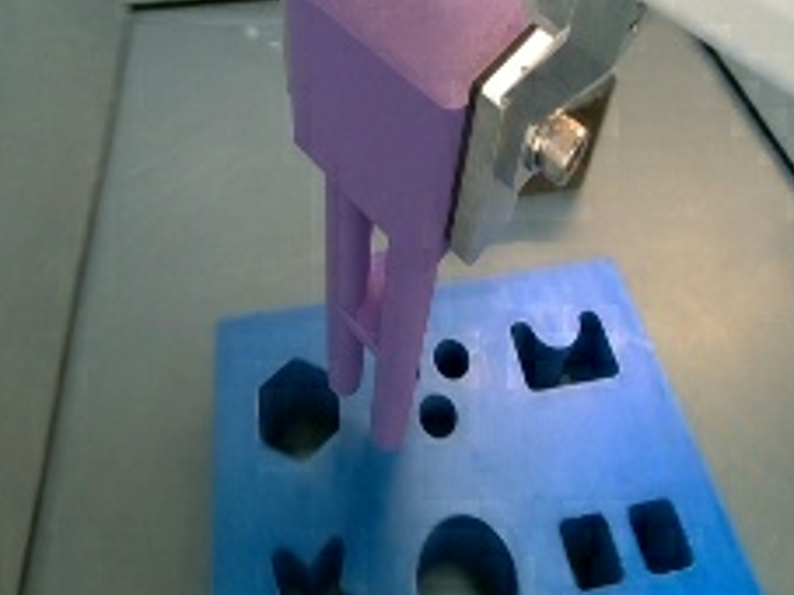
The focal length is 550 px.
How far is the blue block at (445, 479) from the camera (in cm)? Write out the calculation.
True span ≈ 22.5 cm
Edges: (218, 479), (708, 479)
Span in the image = 708 − 218 = 490 px
Distance = focal length × true span / span in the image = 550 × 22.5 / 490 = 25.3 cm
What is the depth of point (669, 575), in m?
0.229
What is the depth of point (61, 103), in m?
0.424
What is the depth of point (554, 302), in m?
0.299
